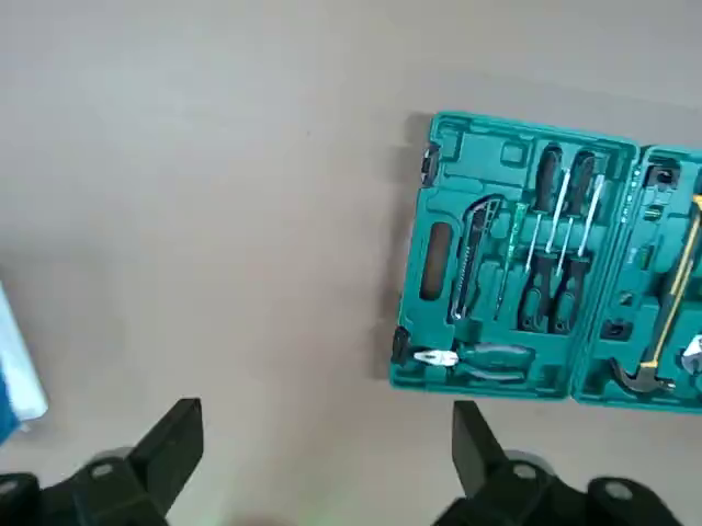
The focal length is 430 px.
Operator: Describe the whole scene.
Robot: A plain, light surface is seen from above, with an open case of hand tools on the right. Part of a white and blue object shows at the left edge. Two dark gripper fingers reach in from the bottom.
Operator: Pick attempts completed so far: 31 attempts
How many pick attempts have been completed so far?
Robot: 31 attempts have been completed so far.
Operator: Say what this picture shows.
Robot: An open tool case holding a hammer, screwdrivers and other hand tools lies on a pale surface, with black gripper fingers at the bottom edge.
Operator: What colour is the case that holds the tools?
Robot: Teal green
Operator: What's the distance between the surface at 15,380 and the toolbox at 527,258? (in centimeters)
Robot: approx. 67.5cm
